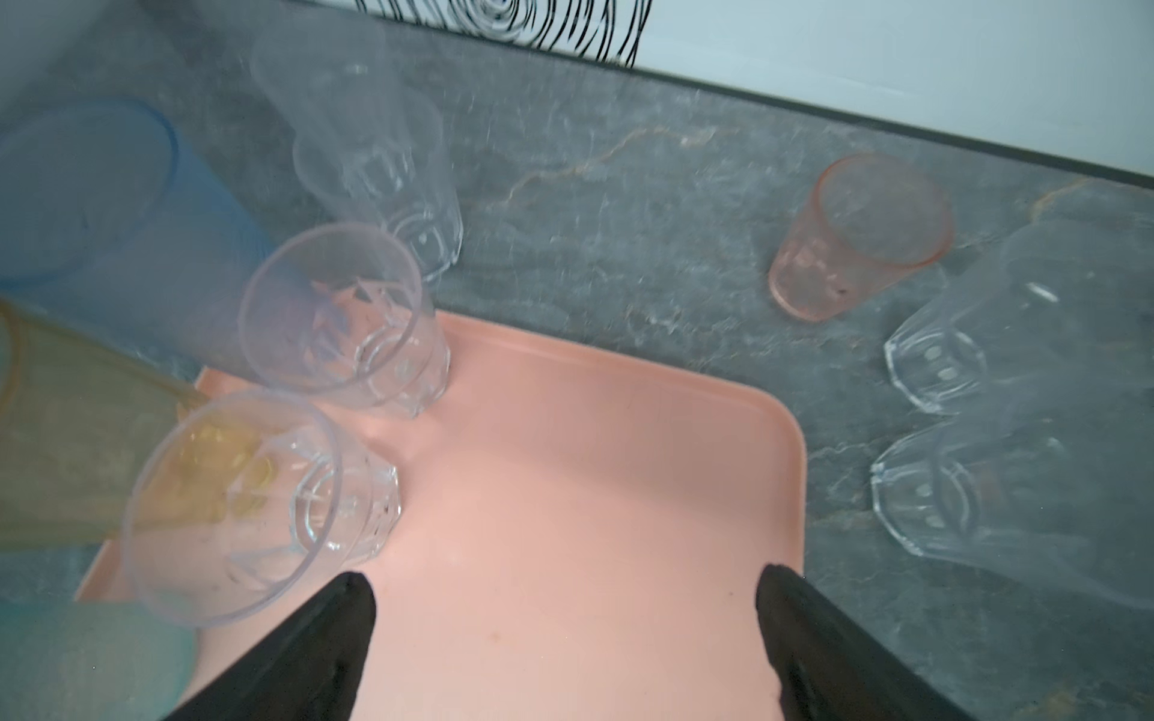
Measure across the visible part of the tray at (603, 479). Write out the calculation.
True size: about 23.4 cm
Edge pixels: (401, 516), (803, 516)
Apparent size = 803 - 401 = 402 px
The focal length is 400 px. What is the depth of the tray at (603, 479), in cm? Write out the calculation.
Depth = focal length * true size / apparent size = 400 * 23.4 / 402 = 23.3 cm
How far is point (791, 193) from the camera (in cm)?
32.7
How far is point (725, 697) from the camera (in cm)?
21.0
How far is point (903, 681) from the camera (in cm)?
6.1
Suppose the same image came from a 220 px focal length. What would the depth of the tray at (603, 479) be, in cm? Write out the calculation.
Depth = focal length * true size / apparent size = 220 * 23.4 / 402 = 12.8 cm
